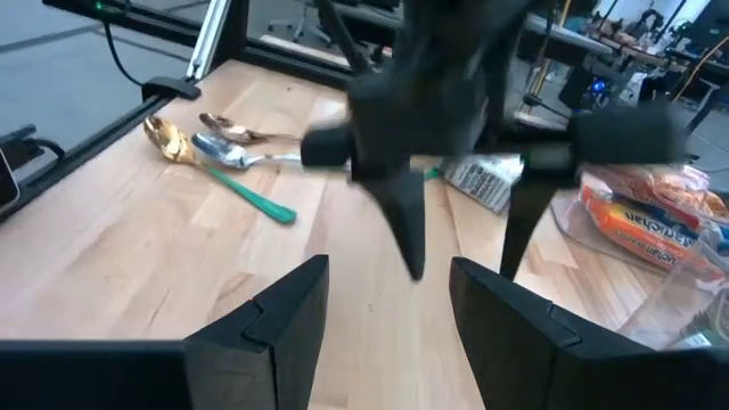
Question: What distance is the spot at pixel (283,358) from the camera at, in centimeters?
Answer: Looks like 6.4 cm.

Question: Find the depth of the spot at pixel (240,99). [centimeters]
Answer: I'd say 44.3 cm.

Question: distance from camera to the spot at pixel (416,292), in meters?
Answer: Estimated at 0.285 m.

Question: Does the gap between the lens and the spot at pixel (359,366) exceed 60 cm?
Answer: no

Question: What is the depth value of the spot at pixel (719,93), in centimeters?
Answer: I'd say 287.9 cm.

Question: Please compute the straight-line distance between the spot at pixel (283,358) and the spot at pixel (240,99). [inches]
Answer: 16.9 in or so.

